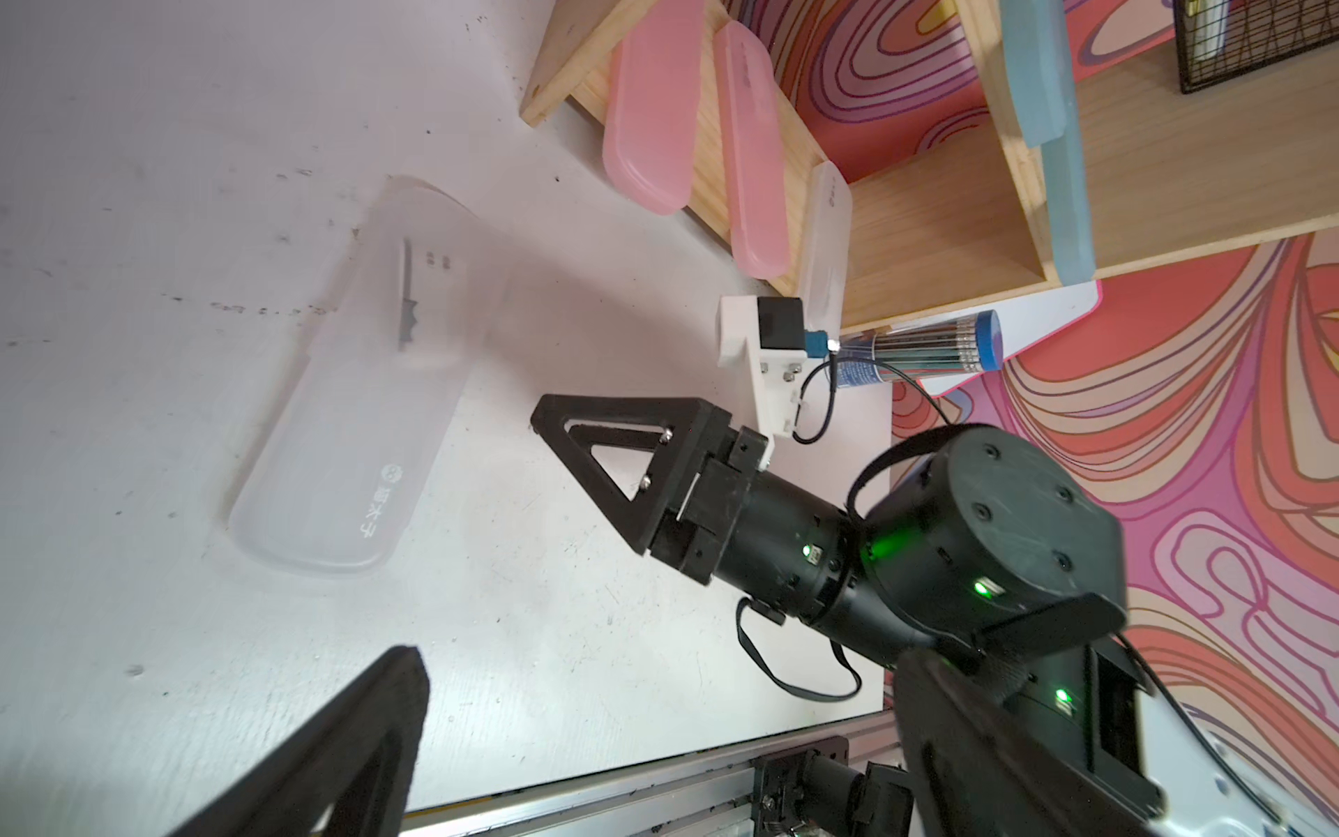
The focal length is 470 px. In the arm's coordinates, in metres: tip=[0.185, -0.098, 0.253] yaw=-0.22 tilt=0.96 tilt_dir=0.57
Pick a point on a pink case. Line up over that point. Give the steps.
Pink case: pixel (657, 56)
Where the gripper would land: (371, 559)
Offset right in the image: about 0.137 m
Offset up in the image: about 0.330 m
Image right, in the arm's axes = (cos(yaw), sin(yaw)) = (cos(-0.22), sin(-0.22)) = (0.976, -0.218)
Image up, in the arm's axes = (-sin(yaw), cos(yaw)) = (0.218, 0.976)
Move = offset right * image right + offset up * image up = 0.137 * (0.976, -0.218) + 0.330 * (0.218, 0.976) = (0.206, 0.292) m
Goal = tip + move = (0.185, -0.098) + (0.206, 0.292) = (0.391, 0.194) m
Length of the move = sqrt(0.206^2 + 0.292^2) = 0.357 m
Lined up already (within 0.02 m)? 0.357 >= 0.02, so no
